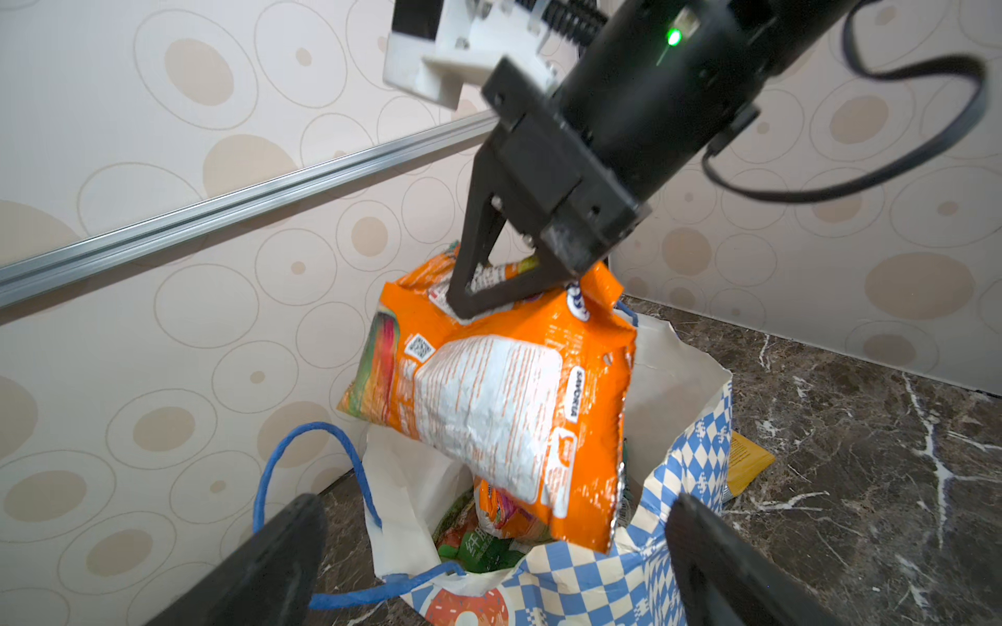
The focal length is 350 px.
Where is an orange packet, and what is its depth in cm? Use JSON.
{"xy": [506, 385], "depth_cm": 14.3}
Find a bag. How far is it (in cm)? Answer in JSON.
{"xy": [569, 585], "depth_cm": 17.7}
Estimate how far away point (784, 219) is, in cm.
60.9
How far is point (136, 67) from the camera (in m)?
0.352
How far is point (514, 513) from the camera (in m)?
0.388
